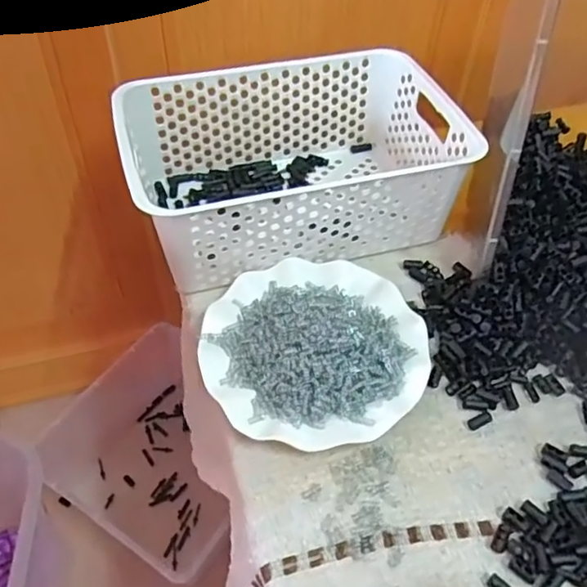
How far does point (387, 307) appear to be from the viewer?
0.514 meters

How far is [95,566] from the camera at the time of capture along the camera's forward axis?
837 millimetres

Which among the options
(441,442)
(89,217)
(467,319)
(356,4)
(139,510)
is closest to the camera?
(441,442)

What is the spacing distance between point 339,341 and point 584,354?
21.0cm

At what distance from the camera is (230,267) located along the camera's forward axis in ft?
1.725

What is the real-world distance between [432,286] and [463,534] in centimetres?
22.0

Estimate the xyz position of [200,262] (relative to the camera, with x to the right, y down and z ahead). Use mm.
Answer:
(-81, -28, 518)

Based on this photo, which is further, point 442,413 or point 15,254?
point 15,254

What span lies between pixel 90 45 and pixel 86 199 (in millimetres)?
191

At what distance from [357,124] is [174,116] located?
207 millimetres

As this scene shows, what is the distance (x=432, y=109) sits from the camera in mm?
583

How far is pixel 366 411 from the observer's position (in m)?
0.449

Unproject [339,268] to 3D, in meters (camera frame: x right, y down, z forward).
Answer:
(0.042, -0.023, 0.540)

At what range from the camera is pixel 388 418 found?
0.444m

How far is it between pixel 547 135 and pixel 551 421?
0.274 meters

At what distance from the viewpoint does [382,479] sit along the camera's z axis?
43.1cm

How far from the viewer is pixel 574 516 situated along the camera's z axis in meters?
0.411

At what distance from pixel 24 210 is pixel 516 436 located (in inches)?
24.26

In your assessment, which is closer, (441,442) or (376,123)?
(441,442)

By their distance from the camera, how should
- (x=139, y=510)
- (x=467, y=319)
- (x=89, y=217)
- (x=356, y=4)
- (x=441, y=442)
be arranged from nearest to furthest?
(x=441, y=442)
(x=467, y=319)
(x=356, y=4)
(x=89, y=217)
(x=139, y=510)

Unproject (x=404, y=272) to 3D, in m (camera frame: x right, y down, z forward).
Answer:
(0.106, -0.020, 0.565)

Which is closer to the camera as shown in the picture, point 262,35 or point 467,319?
point 467,319

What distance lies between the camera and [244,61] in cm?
68.1
